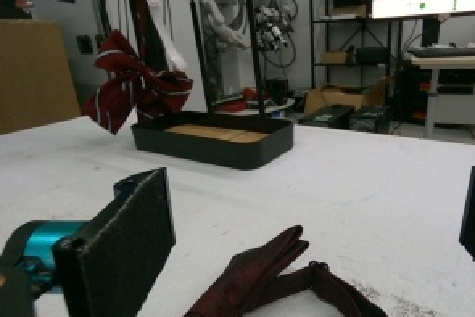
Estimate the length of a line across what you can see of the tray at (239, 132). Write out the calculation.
Actual span ~ 20.4 cm
Opposite edges: (132, 134), (292, 145)
Span in the image = sqrt((292 - 132)**2 + (145 - 134)**2) = 160 px
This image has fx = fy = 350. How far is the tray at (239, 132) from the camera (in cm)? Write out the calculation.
Depth = focal length * actual span / span in the image = 350 * 20.4 / 160 = 44.6 cm
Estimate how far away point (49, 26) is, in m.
1.79
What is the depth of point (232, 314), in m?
0.16
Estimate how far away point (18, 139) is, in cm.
53.1
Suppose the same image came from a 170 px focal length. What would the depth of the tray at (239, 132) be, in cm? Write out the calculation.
Depth = focal length * actual span / span in the image = 170 * 20.4 / 160 = 21.7 cm
